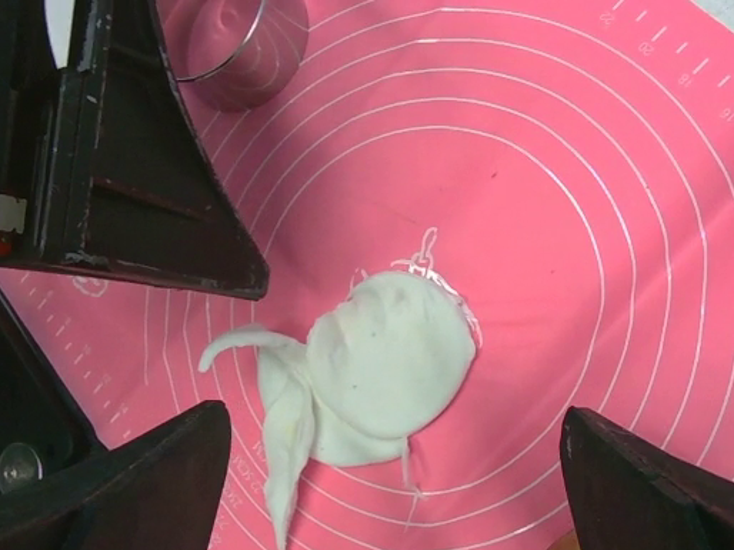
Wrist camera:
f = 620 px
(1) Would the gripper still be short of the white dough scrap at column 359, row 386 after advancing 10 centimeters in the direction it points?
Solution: Nope.
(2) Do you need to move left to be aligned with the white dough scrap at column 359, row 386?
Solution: Yep.
